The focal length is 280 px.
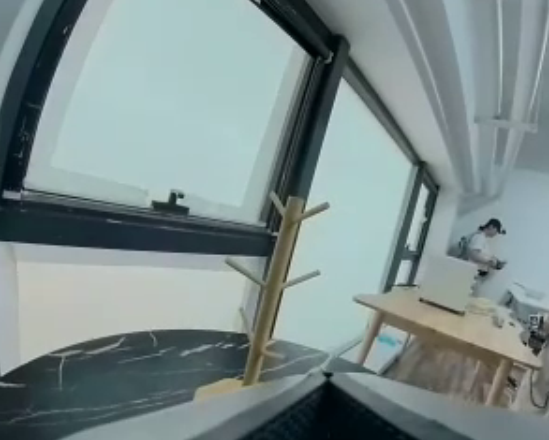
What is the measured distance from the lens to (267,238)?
1.08 metres

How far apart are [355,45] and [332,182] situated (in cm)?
65.8

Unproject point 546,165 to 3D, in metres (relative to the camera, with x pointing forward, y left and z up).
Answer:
(2.892, -3.830, 0.858)

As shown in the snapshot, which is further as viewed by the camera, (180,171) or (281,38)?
(281,38)

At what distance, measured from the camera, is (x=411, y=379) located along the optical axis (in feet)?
6.47

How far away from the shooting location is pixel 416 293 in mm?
1567

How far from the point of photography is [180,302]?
0.92 metres

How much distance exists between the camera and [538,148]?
9.696ft

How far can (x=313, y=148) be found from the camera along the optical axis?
3.574ft

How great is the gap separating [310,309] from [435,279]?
0.71 metres

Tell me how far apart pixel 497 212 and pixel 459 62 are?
10.091ft

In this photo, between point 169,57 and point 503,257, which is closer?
point 169,57

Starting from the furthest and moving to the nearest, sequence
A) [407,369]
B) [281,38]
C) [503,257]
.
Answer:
[503,257] > [407,369] > [281,38]

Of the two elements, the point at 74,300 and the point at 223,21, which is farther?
the point at 223,21

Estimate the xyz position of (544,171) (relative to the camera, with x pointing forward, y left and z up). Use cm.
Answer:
(290.6, -379.8, 77.2)

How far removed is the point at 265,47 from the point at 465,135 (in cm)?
189.0

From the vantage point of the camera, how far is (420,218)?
2.96m

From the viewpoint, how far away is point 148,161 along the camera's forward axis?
775mm

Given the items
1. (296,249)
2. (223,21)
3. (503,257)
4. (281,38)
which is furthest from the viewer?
(503,257)

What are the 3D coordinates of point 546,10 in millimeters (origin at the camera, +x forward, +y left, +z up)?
(613, -956, 820)

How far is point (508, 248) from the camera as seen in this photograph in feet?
10.21

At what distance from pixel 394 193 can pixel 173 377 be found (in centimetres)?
215.5

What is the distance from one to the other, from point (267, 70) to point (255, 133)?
0.24 m
